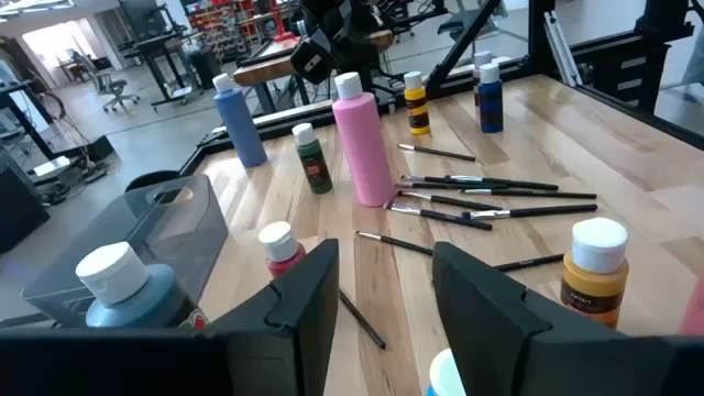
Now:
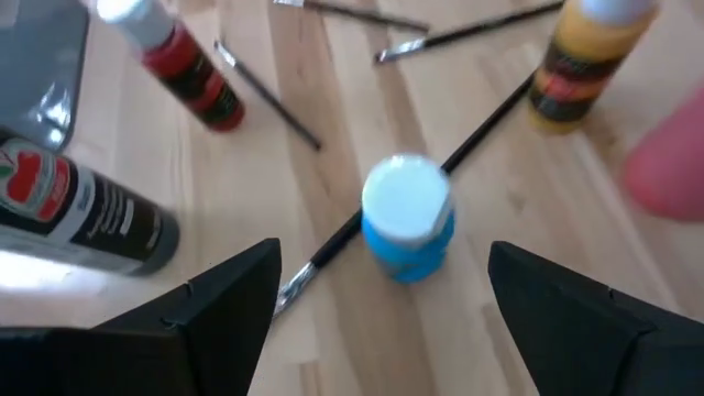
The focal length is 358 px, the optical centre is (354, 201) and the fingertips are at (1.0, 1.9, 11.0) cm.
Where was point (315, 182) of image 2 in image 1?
[378, 376]
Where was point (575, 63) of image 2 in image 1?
[583, 297]
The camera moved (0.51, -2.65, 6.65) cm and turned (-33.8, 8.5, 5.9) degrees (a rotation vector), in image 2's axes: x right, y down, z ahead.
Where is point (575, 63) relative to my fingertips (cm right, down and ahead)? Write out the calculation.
In image 1: (583, 297)
Lens distortion: small
Without the rotation = (583, 297) rotated by (33.8, -8.5, -5.9) degrees = (517, 59)
Disparity in x = 517 - 575 = -58 px
Pixels from centre = 517 - 354 = 163 px
Depth = (focal length * move right - pixels from centre * move ahead) / disparity = (358 * 0.51 - 163 * 6.65) / (-58) = (182.58 - 1083.95) / (-58) = -901.37 / (-58) = 15.5 cm
Right of the camera ~ 9.7 cm
Down from the camera ~ -6.1 cm
Offset = (right, down, depth) - fingertips = (9.7, -6.1, 15.5) - (1.0, 1.9, 11.0) = (8.7, -8.0, 4.5) cm
Would the fingertips close on that exact spot? no
